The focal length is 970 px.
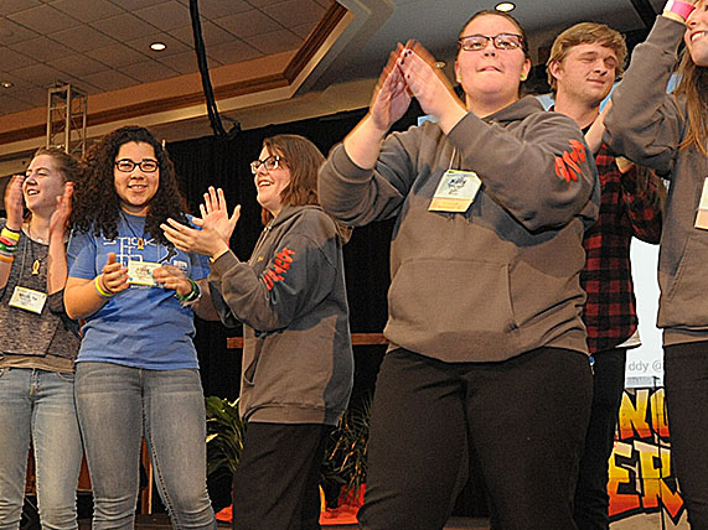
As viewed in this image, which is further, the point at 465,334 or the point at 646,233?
the point at 646,233

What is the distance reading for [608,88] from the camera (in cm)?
230

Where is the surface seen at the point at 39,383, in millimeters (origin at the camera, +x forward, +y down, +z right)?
(2604, 324, -859)

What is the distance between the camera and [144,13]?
22.9ft

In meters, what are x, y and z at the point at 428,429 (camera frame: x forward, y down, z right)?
(1.57, 0.26, 0.12)

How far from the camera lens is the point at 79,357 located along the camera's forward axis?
2.42 meters

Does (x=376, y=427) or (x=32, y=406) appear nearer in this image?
(x=376, y=427)

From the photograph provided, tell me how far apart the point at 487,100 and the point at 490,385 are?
54cm

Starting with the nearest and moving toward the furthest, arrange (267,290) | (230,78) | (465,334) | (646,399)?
(465,334), (267,290), (646,399), (230,78)

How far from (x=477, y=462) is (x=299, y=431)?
0.69 metres

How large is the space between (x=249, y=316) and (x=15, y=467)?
35.0 inches

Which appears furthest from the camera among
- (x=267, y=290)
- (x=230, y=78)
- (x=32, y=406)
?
(x=230, y=78)

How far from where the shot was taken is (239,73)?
8186mm

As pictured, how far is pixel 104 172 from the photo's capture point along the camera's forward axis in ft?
8.48

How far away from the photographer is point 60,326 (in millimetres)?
2678

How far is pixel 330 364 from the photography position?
7.51 ft

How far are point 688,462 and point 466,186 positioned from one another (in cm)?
60

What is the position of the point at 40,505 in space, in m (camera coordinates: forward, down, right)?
(2.46, 0.62, -0.81)

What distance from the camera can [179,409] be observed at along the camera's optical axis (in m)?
2.41

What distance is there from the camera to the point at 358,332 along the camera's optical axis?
7.72 metres

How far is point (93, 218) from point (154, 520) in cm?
442

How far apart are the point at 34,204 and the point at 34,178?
0.08 meters

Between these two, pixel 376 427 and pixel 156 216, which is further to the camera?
pixel 156 216
